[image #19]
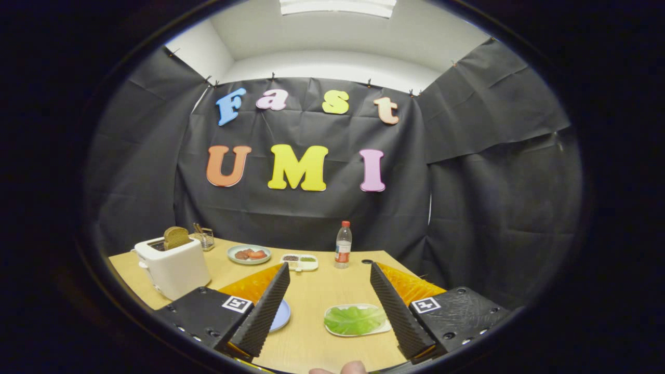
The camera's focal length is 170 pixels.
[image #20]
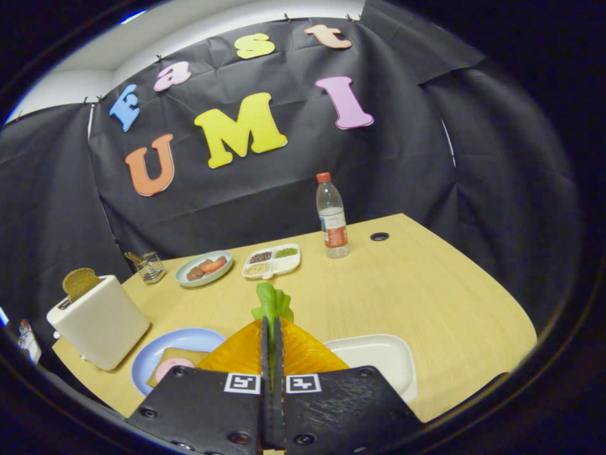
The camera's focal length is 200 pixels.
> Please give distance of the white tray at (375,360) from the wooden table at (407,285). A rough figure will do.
19 cm
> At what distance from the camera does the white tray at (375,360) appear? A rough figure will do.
19 cm
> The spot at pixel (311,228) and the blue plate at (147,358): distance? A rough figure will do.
79 cm
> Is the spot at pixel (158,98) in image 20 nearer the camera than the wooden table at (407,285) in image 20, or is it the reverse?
the wooden table at (407,285) in image 20
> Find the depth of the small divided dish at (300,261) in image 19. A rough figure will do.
64 cm
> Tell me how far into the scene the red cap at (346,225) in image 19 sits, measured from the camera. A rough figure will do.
66 cm
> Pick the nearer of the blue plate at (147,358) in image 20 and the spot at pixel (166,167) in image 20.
the blue plate at (147,358) in image 20
